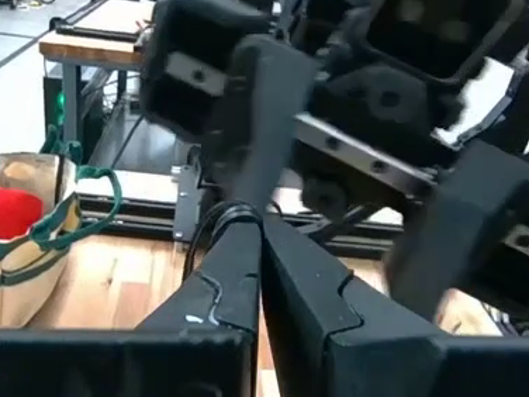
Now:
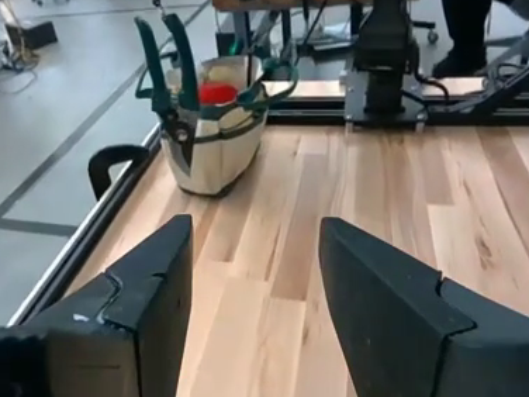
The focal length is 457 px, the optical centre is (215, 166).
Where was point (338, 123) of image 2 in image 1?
[166, 238]
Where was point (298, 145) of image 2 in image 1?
[115, 268]
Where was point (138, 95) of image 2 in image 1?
out of view
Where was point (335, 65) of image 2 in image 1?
[168, 126]
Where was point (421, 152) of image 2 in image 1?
hidden
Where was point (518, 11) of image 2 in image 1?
hidden
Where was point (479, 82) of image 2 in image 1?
hidden
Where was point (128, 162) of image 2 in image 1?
out of view
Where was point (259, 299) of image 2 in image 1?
out of view
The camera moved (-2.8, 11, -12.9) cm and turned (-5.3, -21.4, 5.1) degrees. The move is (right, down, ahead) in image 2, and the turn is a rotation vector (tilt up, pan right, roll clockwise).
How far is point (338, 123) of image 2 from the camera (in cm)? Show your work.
Match in image 1: (166, 238)
Lens distortion: small
Corrected for the turn = (166, 238) rotated by (5.3, 21.4, -5.1) degrees = (344, 193)
Parallax in y = 193 - 123 = 70 px
Pixels from centre = 193 - 166 = 27 px
Depth = (focal length × move down - pixels from centre × move ahead) / parallax = (457 × 11 - 27 × (-12.9)) / 70 = (5027 - (-348.3)) / 70 = 5375.3 / 70 = 76.8 cm
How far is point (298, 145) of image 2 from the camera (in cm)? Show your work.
Match in image 1: (115, 268)
Lens distortion: small
Corrected for the turn = (115, 268) rotated by (5.3, 21.4, -5.1) degrees = (295, 224)
Parallax in y = 224 - 145 = 79 px
Pixels from centre = 224 - 166 = 58 px
Depth = (focal length × move down - pixels from centre × move ahead) / parallax = (457 × 11 - 58 × (-12.9)) / 79 = (5027 - (-748.2)) / 79 = 5775.2 / 79 = 73.1 cm
